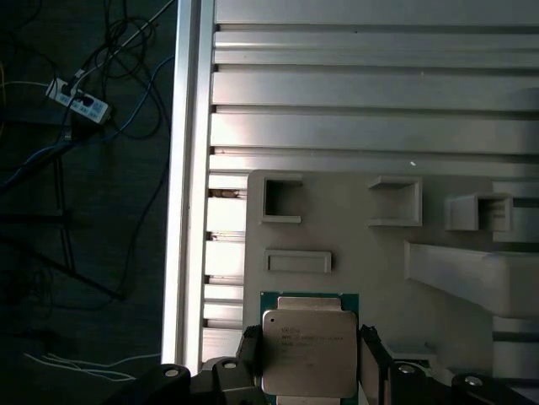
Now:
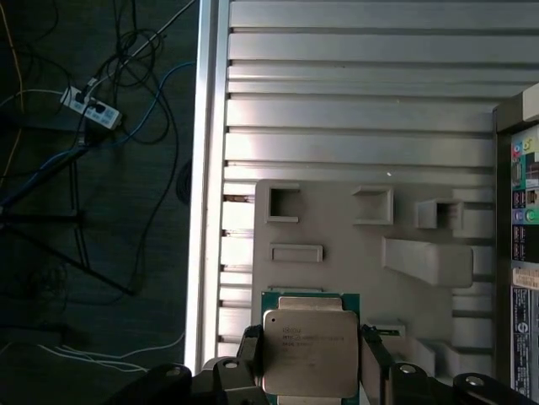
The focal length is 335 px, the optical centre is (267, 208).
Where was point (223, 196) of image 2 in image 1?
[208, 190]
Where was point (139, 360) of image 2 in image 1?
[128, 368]
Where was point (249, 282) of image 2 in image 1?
[240, 297]
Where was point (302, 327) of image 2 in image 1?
moved
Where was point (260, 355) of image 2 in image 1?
on the gripper
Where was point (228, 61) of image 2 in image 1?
[215, 25]
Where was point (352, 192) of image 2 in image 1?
[369, 185]
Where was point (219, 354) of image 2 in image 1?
hidden
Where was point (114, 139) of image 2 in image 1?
[103, 134]
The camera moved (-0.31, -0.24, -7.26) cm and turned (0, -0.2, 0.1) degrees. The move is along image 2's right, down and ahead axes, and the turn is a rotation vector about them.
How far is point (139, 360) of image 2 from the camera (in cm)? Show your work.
In image 1: (128, 368)
Lens distortion: small
Corrected for the turn = (128, 368) rotated by (0, 0.2, -0.1) degrees = (130, 368)
Parallax in x = 130 - 139 = -9 px, too small to triangulate
Estimated depth: about 123.3 cm
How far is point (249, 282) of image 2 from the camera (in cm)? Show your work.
In image 1: (240, 297)
Lens distortion: small
Corrected for the turn = (240, 297) rotated by (0, 0.2, -0.1) degrees = (241, 297)
Parallax in y = 297 - 282 = 15 px
Pixels from centre = 297 - 208 = 89 px
Depth = (focal length * move down - pixels from centre * move ahead) / parallax = (335 * (-0.24) - 89 * (-7.26)) / 15 = (-80.4 - (-646.14)) / 15 = 565.74 / 15 = 37.7 cm
